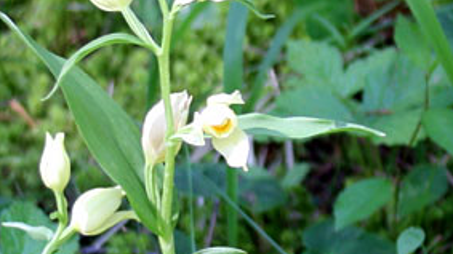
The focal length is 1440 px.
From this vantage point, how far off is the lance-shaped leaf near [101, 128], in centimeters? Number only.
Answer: 43.0
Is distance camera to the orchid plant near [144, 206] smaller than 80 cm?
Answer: Yes.
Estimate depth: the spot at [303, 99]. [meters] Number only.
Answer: 0.556
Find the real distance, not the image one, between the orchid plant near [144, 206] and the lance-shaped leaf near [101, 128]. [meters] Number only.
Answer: 0.027
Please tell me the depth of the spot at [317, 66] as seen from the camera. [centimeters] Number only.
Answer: 57.9
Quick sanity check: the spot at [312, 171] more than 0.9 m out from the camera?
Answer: No.
